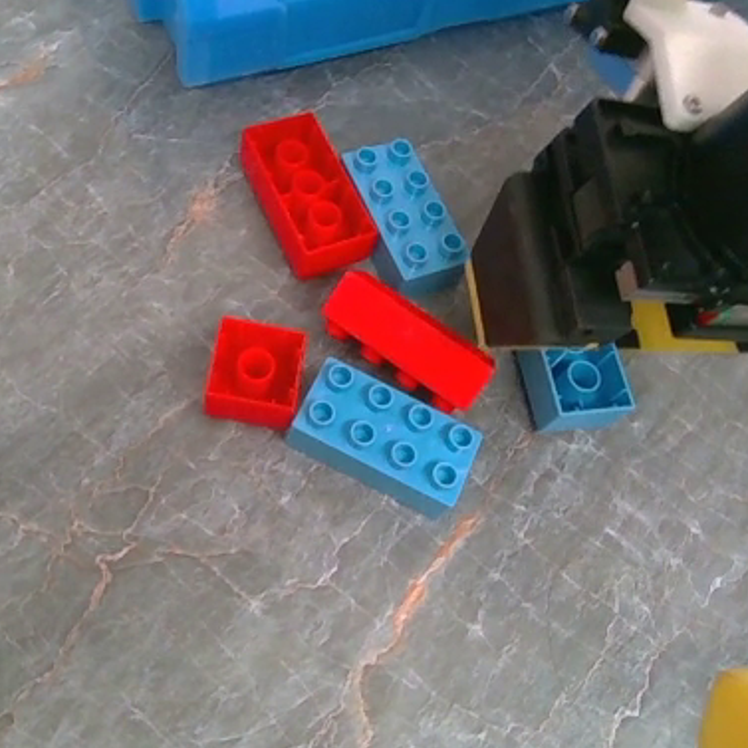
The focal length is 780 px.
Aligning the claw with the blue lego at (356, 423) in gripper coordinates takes 1 cm right and 5 cm down.
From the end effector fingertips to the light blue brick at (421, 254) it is 24 cm.
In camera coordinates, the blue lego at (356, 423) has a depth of 27 cm.
